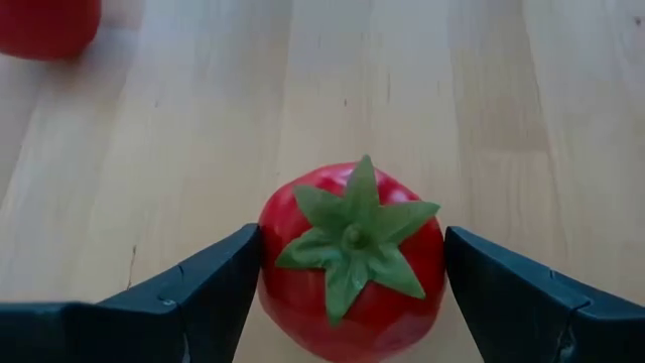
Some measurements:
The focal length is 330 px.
my fingertips and the tomato located at (352,264): how far apart?
Looks like 1.7 centimeters.
